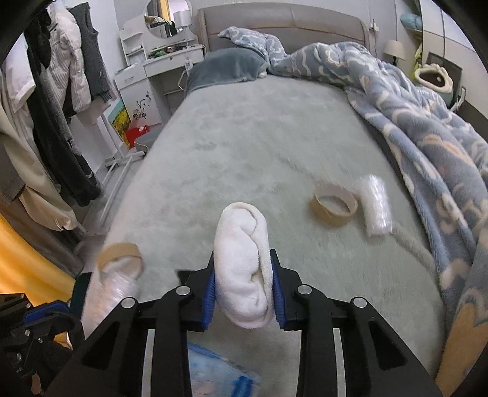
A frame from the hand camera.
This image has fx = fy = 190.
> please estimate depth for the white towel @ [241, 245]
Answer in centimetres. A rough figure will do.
9 cm
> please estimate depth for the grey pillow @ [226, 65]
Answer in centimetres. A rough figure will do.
71 cm
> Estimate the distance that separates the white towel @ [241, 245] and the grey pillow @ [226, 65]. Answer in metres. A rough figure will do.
0.93 m
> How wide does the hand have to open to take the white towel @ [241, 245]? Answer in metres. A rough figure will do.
0.03 m
